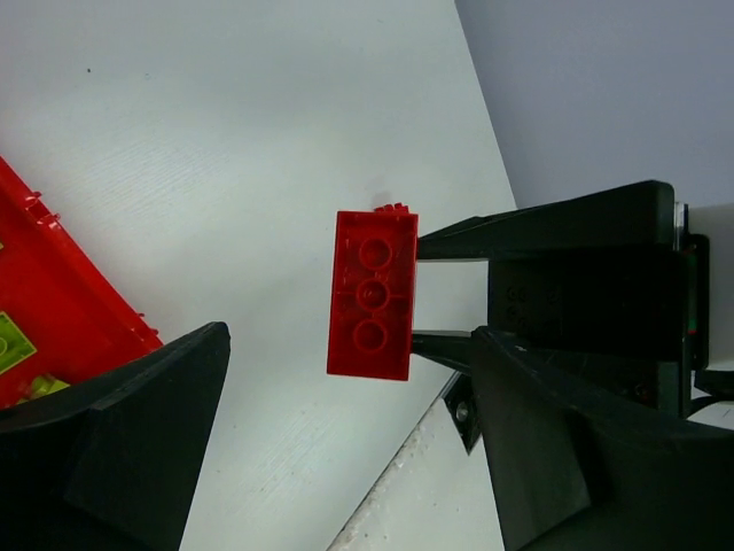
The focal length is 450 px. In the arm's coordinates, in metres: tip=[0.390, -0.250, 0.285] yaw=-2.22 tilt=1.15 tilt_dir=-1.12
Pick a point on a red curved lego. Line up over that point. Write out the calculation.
Red curved lego: at (373, 286)
Where the gripper would land: (145, 322)
Offset right in the image ≈ 0.020 m
Offset up in the image ≈ 0.017 m
Image right, in the arm's axes = (cos(yaw), sin(yaw)) = (cos(-2.22), sin(-2.22)) = (-0.605, -0.797)
Image up, in the arm's axes = (-sin(yaw), cos(yaw)) = (0.797, -0.605)
Move = offset right × image right + offset up × image up = 0.020 × (-0.605, -0.797) + 0.017 × (0.797, -0.605) = (0.001, -0.026) m
Target = tip + move = (0.390, -0.250) + (0.001, -0.026) = (0.391, -0.276) m
Distance to move = √(0.001² + (-0.026)²) = 0.026 m
Lined up to begin with (within 0.02 m)? 0.026 ≥ 0.02, so no
